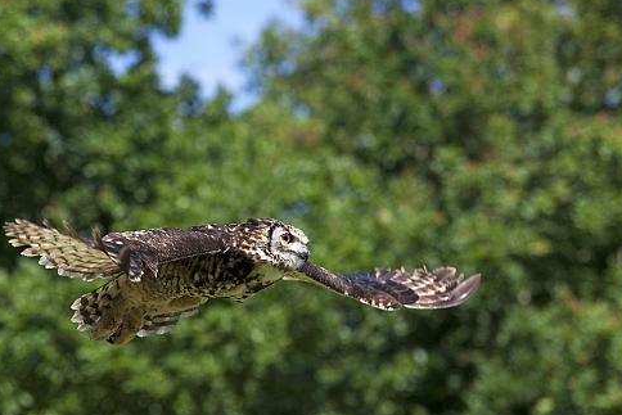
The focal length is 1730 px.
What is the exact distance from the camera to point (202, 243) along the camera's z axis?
23.1 ft

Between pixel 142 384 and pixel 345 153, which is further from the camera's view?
pixel 345 153

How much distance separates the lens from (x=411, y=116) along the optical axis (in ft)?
73.2

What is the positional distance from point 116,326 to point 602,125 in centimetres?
1279

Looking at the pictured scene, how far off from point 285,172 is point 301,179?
0.79ft

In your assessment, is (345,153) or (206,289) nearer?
(206,289)

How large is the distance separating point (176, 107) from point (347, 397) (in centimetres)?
367

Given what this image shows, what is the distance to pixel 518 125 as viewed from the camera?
877 inches

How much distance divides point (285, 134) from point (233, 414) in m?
6.97

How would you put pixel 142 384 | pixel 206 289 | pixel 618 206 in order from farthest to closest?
pixel 618 206 → pixel 142 384 → pixel 206 289

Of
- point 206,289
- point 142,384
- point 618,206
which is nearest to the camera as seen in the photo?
point 206,289

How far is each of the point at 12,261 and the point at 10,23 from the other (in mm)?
2489

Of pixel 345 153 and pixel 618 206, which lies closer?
pixel 618 206

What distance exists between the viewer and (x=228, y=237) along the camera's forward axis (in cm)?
739

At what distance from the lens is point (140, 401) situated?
15.8m

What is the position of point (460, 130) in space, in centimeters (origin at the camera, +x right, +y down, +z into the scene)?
(196, -101, 2283)

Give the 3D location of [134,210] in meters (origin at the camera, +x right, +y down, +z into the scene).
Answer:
(-1.70, 0.02, 16.61)

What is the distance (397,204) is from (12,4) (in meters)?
5.40

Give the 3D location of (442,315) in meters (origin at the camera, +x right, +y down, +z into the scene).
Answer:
(1.56, 1.28, 20.49)

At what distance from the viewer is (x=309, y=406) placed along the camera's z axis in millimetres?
16750

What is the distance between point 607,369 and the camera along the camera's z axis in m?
17.8

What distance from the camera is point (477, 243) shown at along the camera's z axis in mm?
19381

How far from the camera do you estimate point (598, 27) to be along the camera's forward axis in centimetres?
2145
